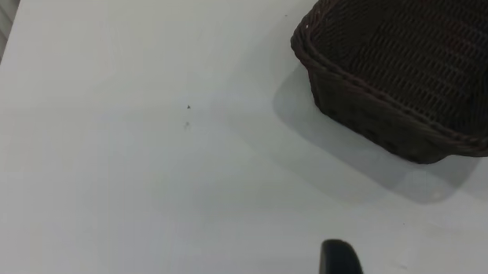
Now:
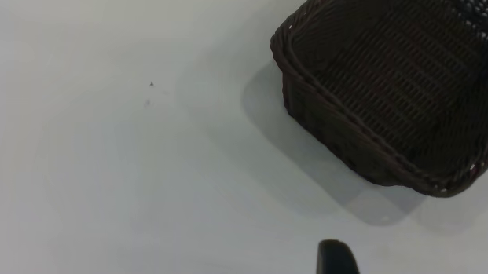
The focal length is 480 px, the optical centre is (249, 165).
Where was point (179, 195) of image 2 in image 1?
[229, 203]
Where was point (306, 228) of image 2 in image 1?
[356, 216]
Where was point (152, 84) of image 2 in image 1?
[188, 107]
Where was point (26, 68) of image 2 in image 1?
[76, 112]
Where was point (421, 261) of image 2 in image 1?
[481, 232]
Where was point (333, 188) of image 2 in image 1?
[377, 174]
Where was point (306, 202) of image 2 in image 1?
[352, 192]
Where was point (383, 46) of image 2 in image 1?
[403, 33]
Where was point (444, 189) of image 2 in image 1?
[485, 148]
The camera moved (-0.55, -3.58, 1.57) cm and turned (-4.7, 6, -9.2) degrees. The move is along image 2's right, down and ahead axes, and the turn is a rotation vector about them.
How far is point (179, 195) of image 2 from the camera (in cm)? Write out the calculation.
Match in image 1: (229, 203)
Lens distortion: small
Corrected for the turn = (229, 203) rotated by (4.7, -6, 9.2) degrees = (176, 156)
Parallax in y = 156 - 195 = -39 px
Pixels from centre = 156 - 165 = -9 px
Depth = (focal length * move down - pixels from centre * move ahead) / parallax = (480 * (-3.58) - (-9) * 1.57) / (-39) = (-1718.4 - (-14.13)) / (-39) = -1704.27 / (-39) = 43.7 cm
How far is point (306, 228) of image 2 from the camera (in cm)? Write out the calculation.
Match in image 1: (356, 216)
Lens distortion: small
Corrected for the turn = (356, 216) rotated by (4.7, -6, 9.2) degrees = (298, 188)
Parallax in y = 188 - 228 = -40 px
Pixels from centre = 188 - 165 = 23 px
Depth = (focal length * move down - pixels from centre * move ahead) / parallax = (480 * (-3.58) - 23 * 1.57) / (-40) = (-1718.4 - 36.11) / (-40) = -1754.51 / (-40) = 43.9 cm
